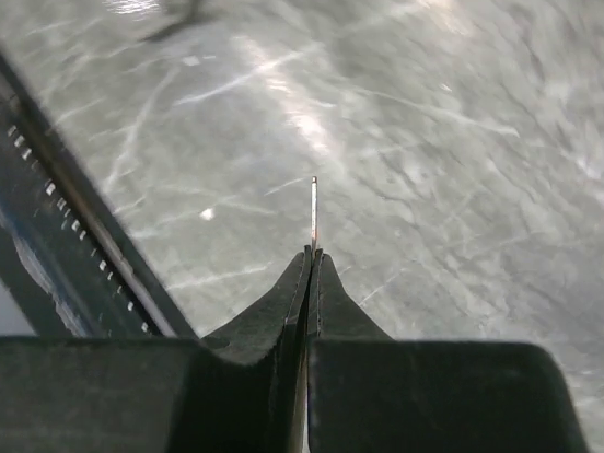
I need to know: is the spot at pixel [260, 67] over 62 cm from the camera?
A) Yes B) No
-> B) No
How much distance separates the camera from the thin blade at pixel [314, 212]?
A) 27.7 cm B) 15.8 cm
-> A) 27.7 cm
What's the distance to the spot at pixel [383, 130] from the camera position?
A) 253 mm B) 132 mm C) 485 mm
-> A) 253 mm
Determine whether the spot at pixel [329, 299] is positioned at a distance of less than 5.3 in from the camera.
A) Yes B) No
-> A) Yes
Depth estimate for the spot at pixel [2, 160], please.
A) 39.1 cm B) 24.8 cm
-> A) 39.1 cm
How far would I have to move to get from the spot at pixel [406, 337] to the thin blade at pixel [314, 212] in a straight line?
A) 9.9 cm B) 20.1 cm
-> A) 9.9 cm
